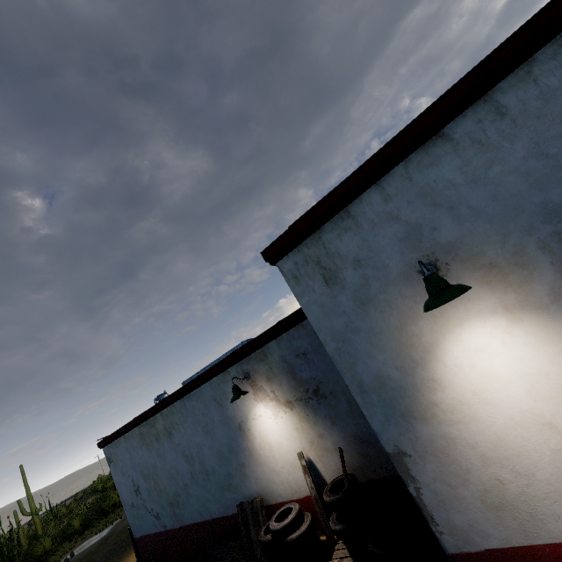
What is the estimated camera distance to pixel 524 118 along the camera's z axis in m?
2.63

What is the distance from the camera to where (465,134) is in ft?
9.40

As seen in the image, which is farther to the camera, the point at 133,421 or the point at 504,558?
the point at 133,421

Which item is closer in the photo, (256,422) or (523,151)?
(523,151)

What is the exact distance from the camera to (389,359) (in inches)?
134

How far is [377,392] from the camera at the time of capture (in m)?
3.51

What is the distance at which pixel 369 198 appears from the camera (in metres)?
3.39

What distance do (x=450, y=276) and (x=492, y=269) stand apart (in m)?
0.37

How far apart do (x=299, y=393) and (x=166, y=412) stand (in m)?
4.71

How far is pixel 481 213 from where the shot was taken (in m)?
2.85

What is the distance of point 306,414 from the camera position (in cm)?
589

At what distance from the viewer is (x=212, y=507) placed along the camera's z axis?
7.58 metres

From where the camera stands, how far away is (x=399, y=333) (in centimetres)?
333

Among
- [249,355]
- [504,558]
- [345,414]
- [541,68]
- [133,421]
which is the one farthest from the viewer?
[133,421]

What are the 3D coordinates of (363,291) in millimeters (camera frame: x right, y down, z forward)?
(1035, 137, 3504)

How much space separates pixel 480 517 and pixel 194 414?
6.57 m

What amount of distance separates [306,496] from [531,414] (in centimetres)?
503

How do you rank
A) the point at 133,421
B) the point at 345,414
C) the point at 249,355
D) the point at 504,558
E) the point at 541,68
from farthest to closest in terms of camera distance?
the point at 133,421
the point at 249,355
the point at 345,414
the point at 504,558
the point at 541,68

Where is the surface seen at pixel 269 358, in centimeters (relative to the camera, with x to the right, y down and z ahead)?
(-26, 173, 627)

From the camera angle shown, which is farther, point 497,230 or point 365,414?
point 365,414

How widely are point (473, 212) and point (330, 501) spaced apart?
16.2 feet

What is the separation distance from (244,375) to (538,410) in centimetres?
528

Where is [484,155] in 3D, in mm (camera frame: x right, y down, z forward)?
(2026, -1247, 2801)
